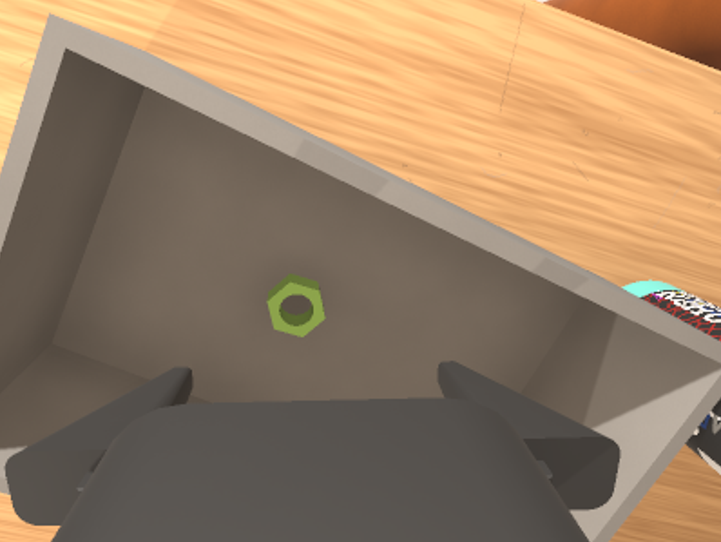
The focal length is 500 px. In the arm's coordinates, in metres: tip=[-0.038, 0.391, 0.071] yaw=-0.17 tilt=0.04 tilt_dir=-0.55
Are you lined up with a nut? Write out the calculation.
Nut: pixel (290, 319)
Spot straight below the gripper: (308, 297)
Gap right in the picture ≈ -0.010 m
Gap up in the picture ≈ -0.014 m
Picture right, in the arm's axes = (cos(yaw), sin(yaw)) = (cos(-0.17), sin(-0.17)) = (0.986, -0.169)
Picture up, in the arm's axes = (-sin(yaw), cos(yaw)) = (0.169, 0.986)
Move = gap right * picture right + gap up * picture up = -0.010 * (0.986, -0.169) + (-0.014) * (0.169, 0.986) = (-0.012, -0.012) m
Target = tip + move = (-0.038, 0.391) + (-0.012, -0.012) = (-0.050, 0.379) m
Length of the move = sqrt((-0.012)^2 + (-0.012)^2) = 0.017 m
Lined up (within 0.02 m)? 0.017 < 0.02, so yes
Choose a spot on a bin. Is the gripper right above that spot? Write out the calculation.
Bin: pixel (196, 254)
Spot straight below the gripper: (308, 297)
Gap right in the picture ≈ -0.055 m
Gap up in the picture ≈ 0.019 m
Picture right, in the arm's axes = (cos(yaw), sin(yaw)) = (cos(-0.17), sin(-0.17)) = (0.986, -0.169)
Picture up, in the arm's axes = (-sin(yaw), cos(yaw)) = (0.169, 0.986)
Move = gap right * picture right + gap up * picture up = -0.055 * (0.986, -0.169) + 0.019 * (0.169, 0.986) = (-0.051, 0.028) m
Target = tip + move = (-0.038, 0.391) + (-0.051, 0.028) = (-0.089, 0.419) m
Length of the move = sqrt((-0.051)^2 + 0.028^2) = 0.058 m
Lined up (within 0.02 m)? 0.058 >= 0.02, so no
